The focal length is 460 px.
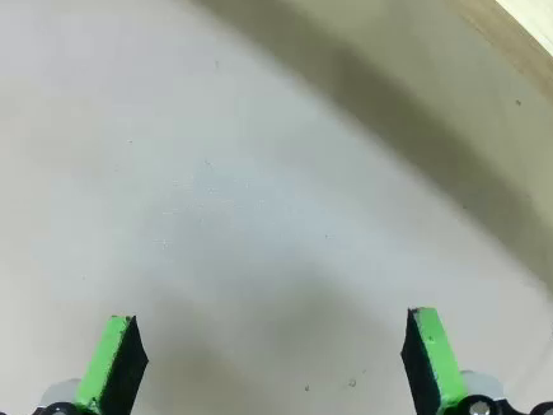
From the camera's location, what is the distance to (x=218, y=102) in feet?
0.794

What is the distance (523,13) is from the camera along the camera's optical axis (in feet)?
0.311

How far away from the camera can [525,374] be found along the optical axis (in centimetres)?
25.9

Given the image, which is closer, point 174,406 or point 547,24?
point 547,24

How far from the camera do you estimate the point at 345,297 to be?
245 millimetres

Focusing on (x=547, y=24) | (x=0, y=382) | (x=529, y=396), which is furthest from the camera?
(x=529, y=396)

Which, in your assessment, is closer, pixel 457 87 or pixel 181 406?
pixel 181 406

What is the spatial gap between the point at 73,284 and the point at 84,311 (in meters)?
0.016

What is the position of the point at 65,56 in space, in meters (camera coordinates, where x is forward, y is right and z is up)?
(0.232, -0.119, 0.086)

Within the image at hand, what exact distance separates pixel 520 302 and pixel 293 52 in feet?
0.682

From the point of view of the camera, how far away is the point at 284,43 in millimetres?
250

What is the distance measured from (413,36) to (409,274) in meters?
0.143

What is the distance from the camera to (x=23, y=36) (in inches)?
8.99

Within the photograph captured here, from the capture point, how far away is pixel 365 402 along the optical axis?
24.3cm

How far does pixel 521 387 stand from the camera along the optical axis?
0.258m

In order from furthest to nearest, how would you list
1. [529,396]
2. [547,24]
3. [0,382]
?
[529,396] > [0,382] > [547,24]

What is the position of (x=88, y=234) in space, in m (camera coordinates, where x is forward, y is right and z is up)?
(0.228, -0.099, -0.014)

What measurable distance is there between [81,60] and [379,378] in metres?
0.246

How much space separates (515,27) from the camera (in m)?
0.098

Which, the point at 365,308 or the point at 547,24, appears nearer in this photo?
the point at 547,24

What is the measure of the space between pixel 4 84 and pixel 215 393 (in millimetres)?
211

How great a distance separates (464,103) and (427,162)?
47 mm

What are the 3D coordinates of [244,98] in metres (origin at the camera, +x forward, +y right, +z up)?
(0.244, -0.017, 0.059)
